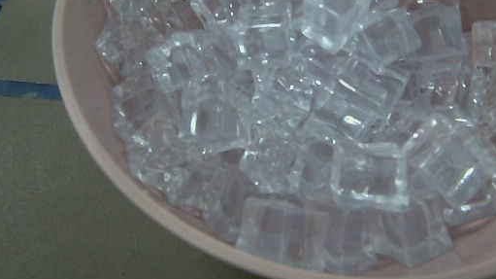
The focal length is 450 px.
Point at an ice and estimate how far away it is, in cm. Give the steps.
Pixel: (284, 232)
Edges: (241, 223), (324, 241)
Apparent span = √((324 − 241)² + (241 − 223)²) = 85 px
True span ≈ 2.8 cm
Depth = focal length × true span ÷ apparent span = 450 × 2.8 ÷ 85 = 14.8 cm
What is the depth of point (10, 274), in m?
0.197
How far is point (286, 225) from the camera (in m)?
0.154
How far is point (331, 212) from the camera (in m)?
0.162
